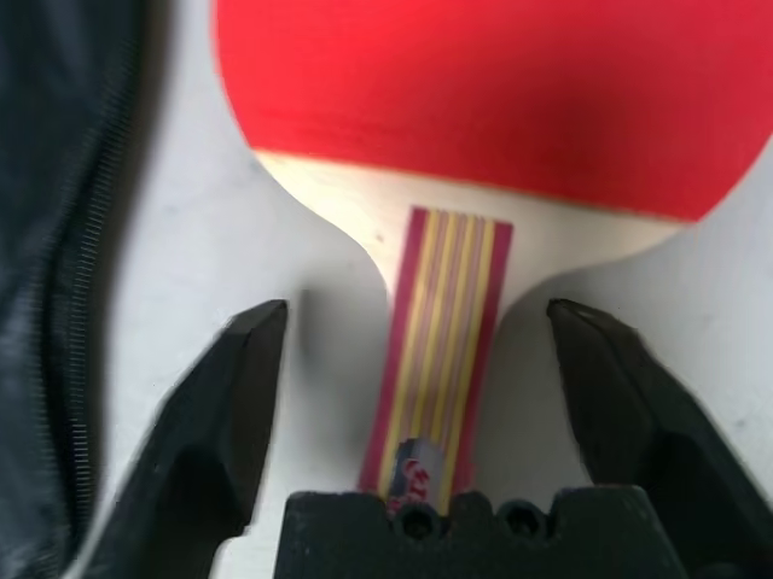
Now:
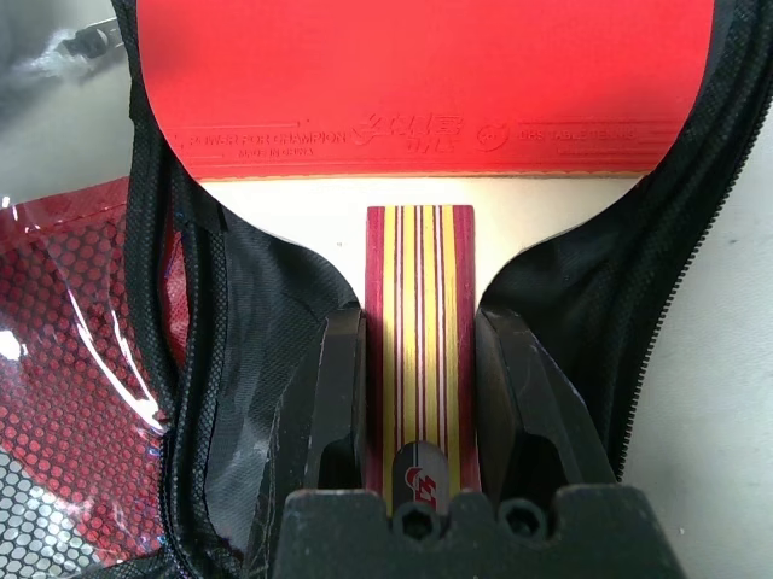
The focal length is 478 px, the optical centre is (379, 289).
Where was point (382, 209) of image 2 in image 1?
moved
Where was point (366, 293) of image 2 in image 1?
moved
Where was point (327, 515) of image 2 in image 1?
on the gripper
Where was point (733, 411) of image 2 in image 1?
[164, 381]
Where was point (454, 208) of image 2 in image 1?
moved
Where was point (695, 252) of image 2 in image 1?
[106, 249]
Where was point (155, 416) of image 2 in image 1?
out of view
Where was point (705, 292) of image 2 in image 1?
[132, 282]
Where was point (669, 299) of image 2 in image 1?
[98, 294]
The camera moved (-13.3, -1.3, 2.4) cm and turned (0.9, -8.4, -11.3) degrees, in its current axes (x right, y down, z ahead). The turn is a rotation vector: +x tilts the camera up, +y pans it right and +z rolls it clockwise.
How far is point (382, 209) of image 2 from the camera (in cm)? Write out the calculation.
Same point in image 1: it moved, so can't triangulate
Depth by eye ≈ 11.1 cm
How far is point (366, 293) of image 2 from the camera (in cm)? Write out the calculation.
Same point in image 1: it moved, so can't triangulate
Depth by eye ≈ 11.0 cm
